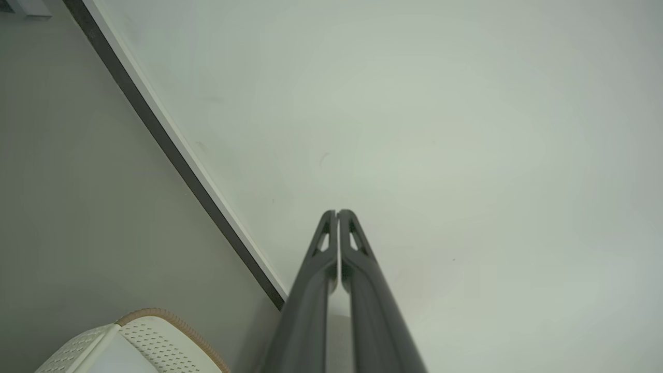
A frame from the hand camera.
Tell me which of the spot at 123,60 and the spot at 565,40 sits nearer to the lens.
That's the spot at 565,40.
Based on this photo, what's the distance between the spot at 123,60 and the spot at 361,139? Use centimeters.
Roughly 53 cm in a straight line.
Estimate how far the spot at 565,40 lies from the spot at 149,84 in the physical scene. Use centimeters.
approx 83 cm
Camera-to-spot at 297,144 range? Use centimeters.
Estimated at 58 cm.
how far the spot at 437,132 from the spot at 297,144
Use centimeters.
It's about 31 cm.
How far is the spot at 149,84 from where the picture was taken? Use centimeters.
54 cm from the camera.
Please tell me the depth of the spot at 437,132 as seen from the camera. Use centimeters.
The camera is 53 cm from the spot at 437,132.
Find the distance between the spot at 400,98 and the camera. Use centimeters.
Its depth is about 51 cm.
